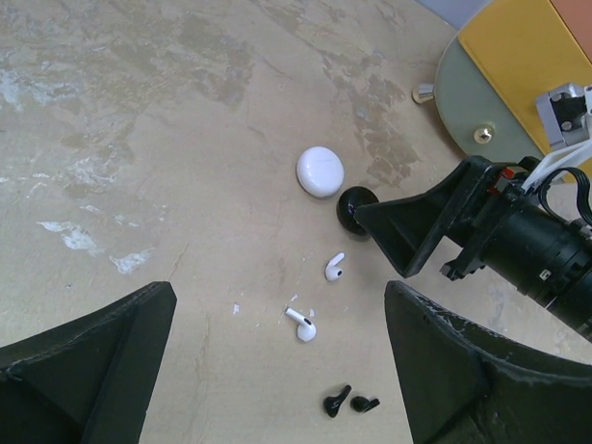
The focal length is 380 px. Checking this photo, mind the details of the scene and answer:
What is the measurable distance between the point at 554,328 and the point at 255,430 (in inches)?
18.32

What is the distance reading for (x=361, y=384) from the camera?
33.9 cm

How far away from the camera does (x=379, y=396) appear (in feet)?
1.136

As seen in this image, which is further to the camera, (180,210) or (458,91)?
(458,91)

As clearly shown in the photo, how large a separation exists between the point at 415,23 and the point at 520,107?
0.729ft

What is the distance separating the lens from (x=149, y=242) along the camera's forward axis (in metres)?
0.278

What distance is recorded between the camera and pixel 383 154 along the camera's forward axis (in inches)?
17.01

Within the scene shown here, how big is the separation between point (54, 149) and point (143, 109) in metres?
0.074

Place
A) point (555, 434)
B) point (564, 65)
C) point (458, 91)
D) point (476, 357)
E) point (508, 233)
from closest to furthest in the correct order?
point (555, 434)
point (476, 357)
point (508, 233)
point (564, 65)
point (458, 91)

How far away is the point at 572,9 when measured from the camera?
1.076 ft

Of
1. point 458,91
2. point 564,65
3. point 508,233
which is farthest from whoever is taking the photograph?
point 458,91

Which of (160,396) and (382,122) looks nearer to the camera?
(160,396)

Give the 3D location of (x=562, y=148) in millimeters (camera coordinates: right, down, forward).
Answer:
(170, -47, 237)

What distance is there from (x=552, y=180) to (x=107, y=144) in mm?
317

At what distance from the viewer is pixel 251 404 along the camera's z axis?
0.937 feet

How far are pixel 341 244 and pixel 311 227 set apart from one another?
1.42 inches

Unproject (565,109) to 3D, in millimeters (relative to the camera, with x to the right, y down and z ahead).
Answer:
(170, -71, 234)

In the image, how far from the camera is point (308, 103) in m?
0.394

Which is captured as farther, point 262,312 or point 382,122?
point 382,122

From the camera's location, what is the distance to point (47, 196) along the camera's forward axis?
0.828ft

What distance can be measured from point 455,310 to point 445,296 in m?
0.022

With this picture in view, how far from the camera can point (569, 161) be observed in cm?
23.5

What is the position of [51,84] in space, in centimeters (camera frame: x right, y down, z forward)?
(-17.9, -10.1, 27.2)
